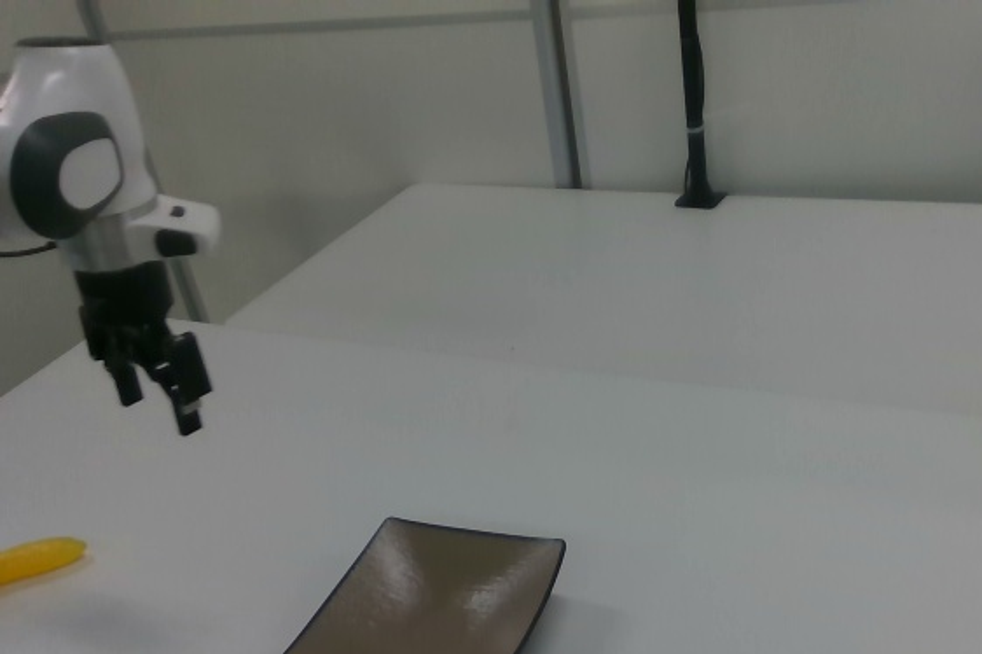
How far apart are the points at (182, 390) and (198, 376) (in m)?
0.020
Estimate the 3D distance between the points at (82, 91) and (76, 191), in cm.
8.6
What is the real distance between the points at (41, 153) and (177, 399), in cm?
26.4
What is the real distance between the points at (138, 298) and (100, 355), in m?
0.131
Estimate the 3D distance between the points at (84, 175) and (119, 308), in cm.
15.3
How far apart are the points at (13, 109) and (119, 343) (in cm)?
25.1
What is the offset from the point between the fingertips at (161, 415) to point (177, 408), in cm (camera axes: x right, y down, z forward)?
3.3, -0.6, -4.9
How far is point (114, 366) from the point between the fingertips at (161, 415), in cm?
6.2
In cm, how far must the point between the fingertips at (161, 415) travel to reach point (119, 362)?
6.3
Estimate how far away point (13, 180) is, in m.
0.745
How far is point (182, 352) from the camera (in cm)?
92.5
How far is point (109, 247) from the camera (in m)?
0.874
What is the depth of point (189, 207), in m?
0.920
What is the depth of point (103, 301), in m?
0.905
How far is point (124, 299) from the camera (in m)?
0.906
